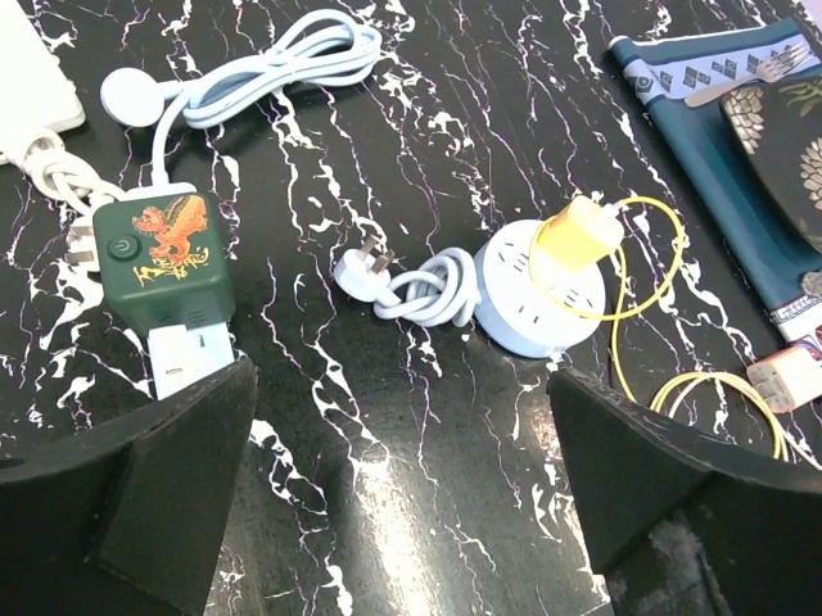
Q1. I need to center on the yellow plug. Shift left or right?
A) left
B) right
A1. B) right

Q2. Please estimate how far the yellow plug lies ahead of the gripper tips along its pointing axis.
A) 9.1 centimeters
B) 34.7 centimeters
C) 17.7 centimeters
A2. C) 17.7 centimeters

